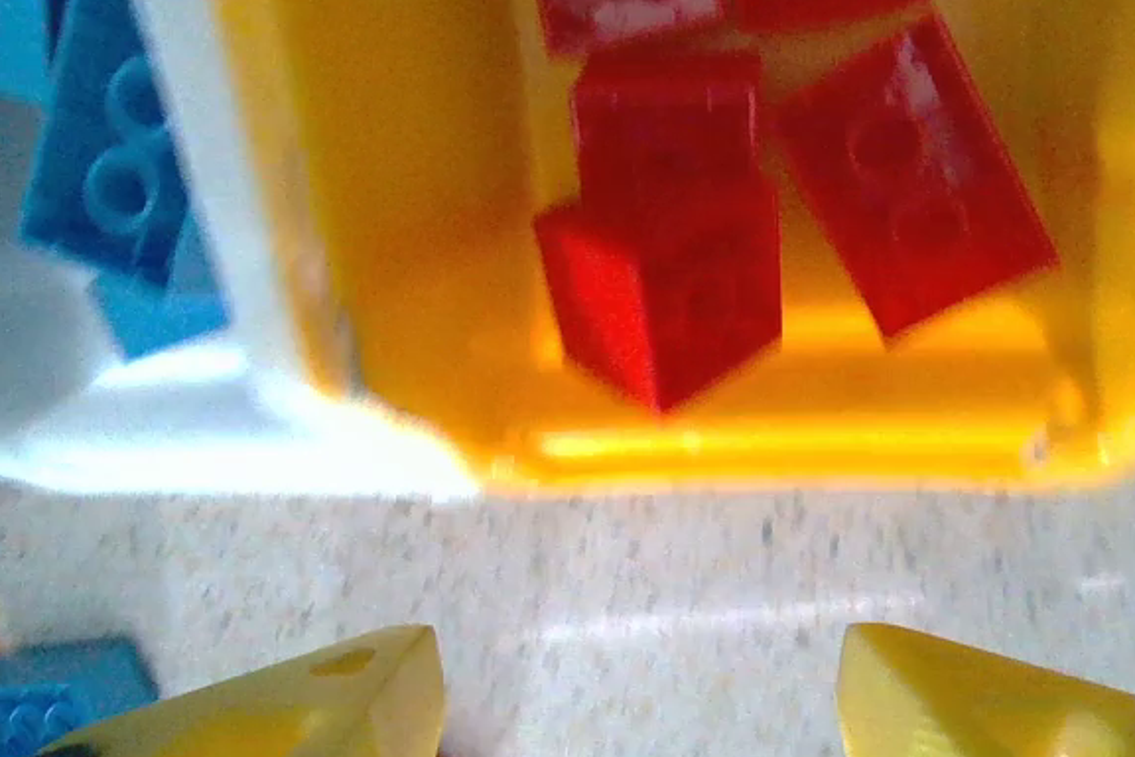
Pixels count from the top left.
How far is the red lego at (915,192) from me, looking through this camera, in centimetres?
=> about 13.1 centimetres
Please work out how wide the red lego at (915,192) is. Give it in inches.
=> about 1.2 inches
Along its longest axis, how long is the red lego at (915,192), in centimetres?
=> about 4.5 centimetres
